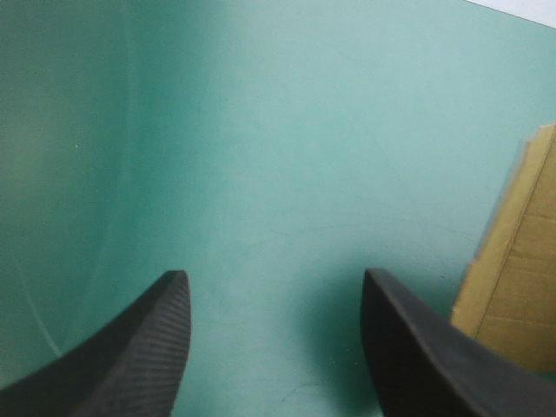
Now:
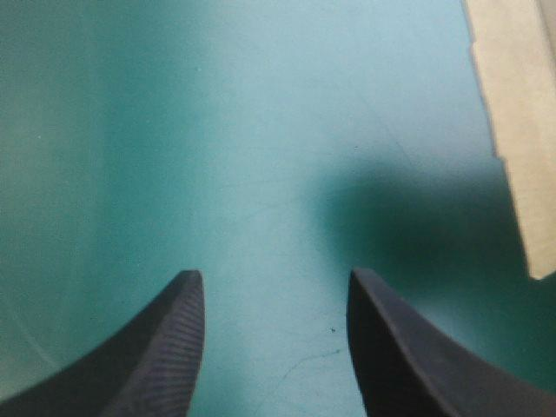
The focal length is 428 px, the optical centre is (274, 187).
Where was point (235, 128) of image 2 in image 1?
[257, 157]
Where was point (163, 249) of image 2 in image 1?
[179, 262]
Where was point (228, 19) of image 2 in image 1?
[260, 58]
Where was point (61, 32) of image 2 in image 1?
[106, 48]
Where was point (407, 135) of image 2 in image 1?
[413, 186]
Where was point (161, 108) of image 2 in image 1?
[190, 129]
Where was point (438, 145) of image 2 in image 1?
[439, 198]
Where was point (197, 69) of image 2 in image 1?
[227, 98]
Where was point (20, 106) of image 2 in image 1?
[60, 110]
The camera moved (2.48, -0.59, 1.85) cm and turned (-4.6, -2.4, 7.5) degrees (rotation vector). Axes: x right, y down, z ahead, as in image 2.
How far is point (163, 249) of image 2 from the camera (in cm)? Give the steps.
Match in image 1: (179, 262)
Lens distortion: small
With the camera's turn undone = (179, 262) rotated by (4.6, 2.4, -7.5) degrees = (207, 237)
Disparity in x = 207 − 163 = 44 px
Pixels from centre = 207 − 274 = -67 px
Depth = (focal length × move right − pixels from centre × move ahead) / disparity = (428 × 2.48 − (-67) × 1.85) / 44 = (1061.44 − (-123.95)) / 44 = 1185.39 / 44 = 26.9 cm
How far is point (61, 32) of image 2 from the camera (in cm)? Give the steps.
Match in image 1: (106, 48)
Lens distortion: small
With the camera's turn undone = (106, 48) rotated by (4.6, 2.4, -7.5) degrees = (103, 34)
Disparity in x = 103 − 61 = 42 px
Pixels from centre = 103 − 274 = -171 px
Depth = (focal length × move right − pixels from centre × move ahead) / disparity = (428 × 2.48 − (-171) × 1.85) / 42 = (1061.44 − (-316.35)) / 42 = 1377.79 / 42 = 32.8 cm
